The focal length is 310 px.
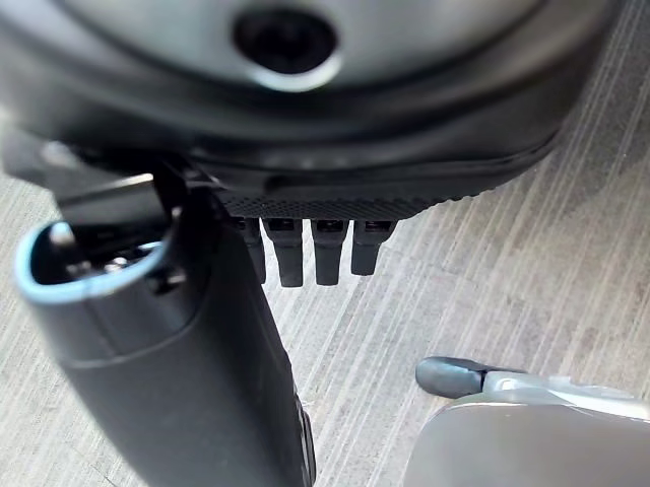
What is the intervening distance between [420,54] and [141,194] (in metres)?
0.048

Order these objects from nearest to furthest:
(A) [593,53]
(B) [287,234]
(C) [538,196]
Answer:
(A) [593,53] < (B) [287,234] < (C) [538,196]

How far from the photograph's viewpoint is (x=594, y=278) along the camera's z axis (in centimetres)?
53.2

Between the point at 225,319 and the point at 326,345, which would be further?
the point at 326,345

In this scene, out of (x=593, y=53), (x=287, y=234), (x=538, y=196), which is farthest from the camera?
(x=538, y=196)

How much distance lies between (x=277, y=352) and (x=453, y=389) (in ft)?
1.668

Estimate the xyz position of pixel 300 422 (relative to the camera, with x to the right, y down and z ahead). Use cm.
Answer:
(-0.7, 4.9, 8.9)

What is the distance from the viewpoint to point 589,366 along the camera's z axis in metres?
0.518

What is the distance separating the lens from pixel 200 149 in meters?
0.055

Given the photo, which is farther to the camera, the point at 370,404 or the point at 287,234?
the point at 370,404

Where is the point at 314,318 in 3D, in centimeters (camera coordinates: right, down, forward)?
(-1.7, 12.4, 58.8)

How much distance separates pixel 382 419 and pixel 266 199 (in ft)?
1.926

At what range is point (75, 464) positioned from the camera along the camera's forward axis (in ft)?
2.142

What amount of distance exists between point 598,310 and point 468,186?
25.28 inches

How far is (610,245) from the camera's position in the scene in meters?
0.536

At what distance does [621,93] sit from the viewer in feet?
1.849

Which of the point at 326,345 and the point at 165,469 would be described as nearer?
the point at 165,469

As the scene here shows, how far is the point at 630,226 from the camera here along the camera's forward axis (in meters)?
0.535

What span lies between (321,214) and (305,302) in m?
0.510

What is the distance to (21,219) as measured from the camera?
0.751 metres

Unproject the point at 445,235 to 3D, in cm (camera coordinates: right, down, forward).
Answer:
(22.7, -3.3, 57.0)

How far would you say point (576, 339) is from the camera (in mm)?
525

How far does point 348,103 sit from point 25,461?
1.037 m
